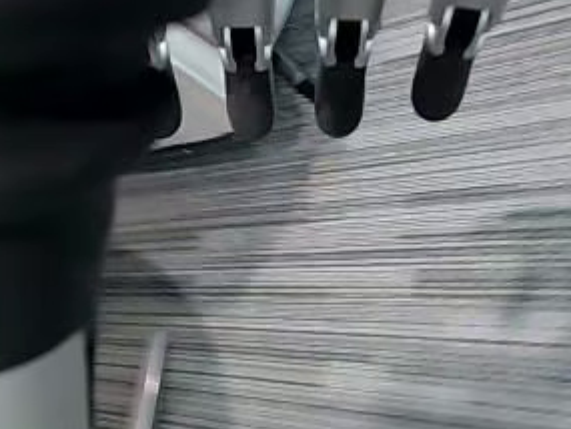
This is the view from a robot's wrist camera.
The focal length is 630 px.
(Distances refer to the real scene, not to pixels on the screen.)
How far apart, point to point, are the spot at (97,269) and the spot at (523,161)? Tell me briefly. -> ~616 mm
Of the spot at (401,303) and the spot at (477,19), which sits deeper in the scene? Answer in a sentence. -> The spot at (401,303) is further away.
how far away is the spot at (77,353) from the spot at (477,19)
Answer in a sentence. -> That's roughly 112 mm.
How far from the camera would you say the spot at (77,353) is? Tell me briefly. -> Looks like 72 mm.
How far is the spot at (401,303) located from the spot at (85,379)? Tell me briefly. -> Best guess: 614 mm.
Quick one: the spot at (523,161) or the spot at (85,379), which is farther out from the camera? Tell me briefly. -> The spot at (523,161).
